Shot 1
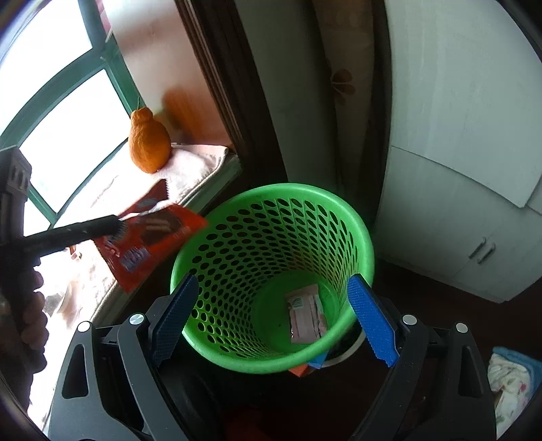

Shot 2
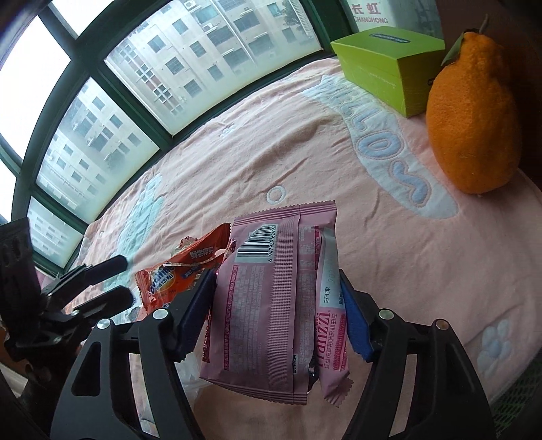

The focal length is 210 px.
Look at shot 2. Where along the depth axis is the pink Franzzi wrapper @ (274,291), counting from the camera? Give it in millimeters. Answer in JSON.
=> {"value_mm": 99}
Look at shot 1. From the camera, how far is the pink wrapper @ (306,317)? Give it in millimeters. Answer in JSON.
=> {"value_mm": 382}
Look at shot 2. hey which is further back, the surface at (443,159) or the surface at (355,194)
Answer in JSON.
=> {"value": "surface at (355,194)"}
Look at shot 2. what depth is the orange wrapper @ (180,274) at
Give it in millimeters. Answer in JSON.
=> {"value_mm": 161}
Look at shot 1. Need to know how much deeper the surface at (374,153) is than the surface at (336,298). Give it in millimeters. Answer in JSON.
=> {"value_mm": 141}
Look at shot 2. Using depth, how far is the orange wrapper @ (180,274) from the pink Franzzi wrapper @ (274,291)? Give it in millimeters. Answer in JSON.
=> {"value_mm": 102}
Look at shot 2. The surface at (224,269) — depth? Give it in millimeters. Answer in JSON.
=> {"value_mm": 111}
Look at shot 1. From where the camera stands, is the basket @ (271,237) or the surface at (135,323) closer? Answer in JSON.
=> {"value": "surface at (135,323)"}
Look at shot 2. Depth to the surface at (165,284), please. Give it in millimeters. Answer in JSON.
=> {"value_mm": 152}
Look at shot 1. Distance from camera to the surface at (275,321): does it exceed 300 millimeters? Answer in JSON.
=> {"value": true}
